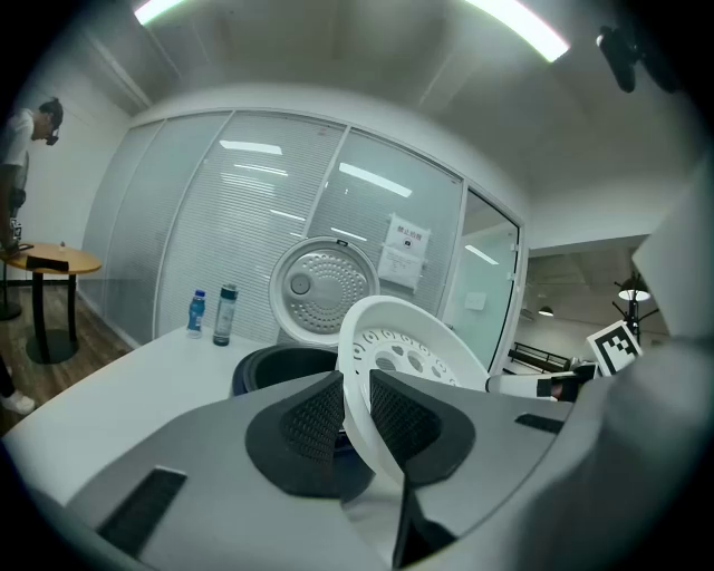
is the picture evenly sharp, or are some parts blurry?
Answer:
it's fairly clear in the middle but blurry toward the lower right, with dark corners from the fisheye lens.
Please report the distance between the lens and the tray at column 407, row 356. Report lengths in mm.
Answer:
181 millimetres
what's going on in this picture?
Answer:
a gripper with black ridged fingers is holding a round white perforated piece over a dark pot on a white table, in a room with glass partitions.
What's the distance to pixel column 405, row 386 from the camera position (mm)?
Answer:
84 millimetres
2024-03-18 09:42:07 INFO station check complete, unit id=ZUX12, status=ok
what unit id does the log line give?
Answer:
ZUX12
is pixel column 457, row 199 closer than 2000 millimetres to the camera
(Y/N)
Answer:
Y
